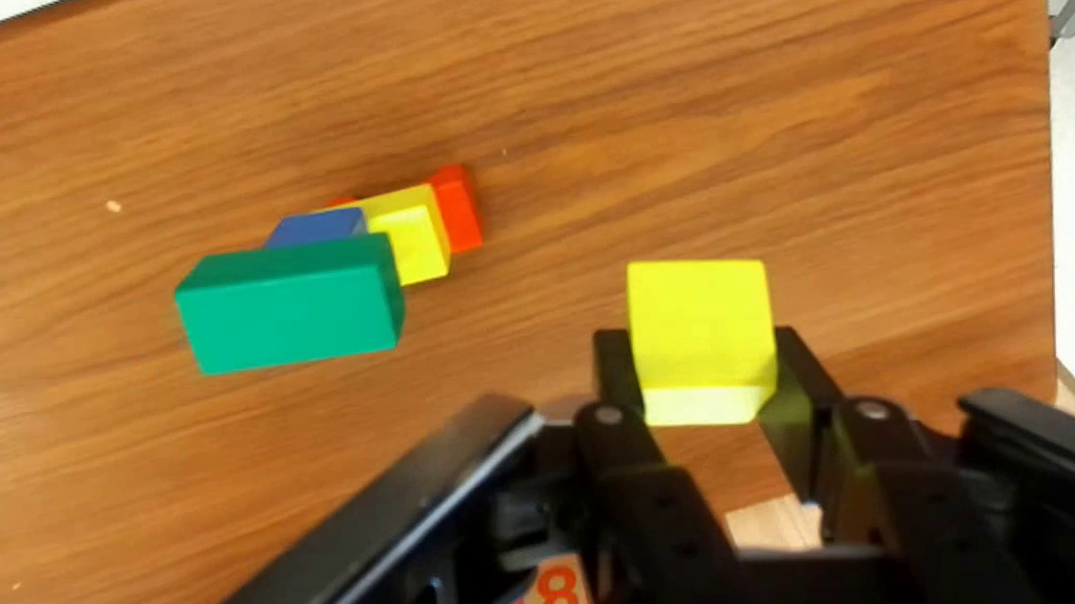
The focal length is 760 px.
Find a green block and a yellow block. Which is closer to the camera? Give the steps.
Green block: at (295, 304), depth ≈ 22.4 cm
Yellow block: at (698, 302), depth ≈ 16.2 cm
Depths: 16.2 < 22.4
Closer to the camera: yellow block
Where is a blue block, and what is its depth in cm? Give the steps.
Position in the image: (341, 223)
Edges: (270, 235), (365, 219)
Size in the image = √((365 − 270)² + (235 − 219)²) = 96 px
Actual size ≈ 3.1 cm
Depth = focal length × actual size ÷ size in the image = 760 × 3.1 ÷ 96 = 24.5 cm
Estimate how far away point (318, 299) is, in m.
0.224
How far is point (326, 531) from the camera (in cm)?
9.8
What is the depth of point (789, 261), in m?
0.360
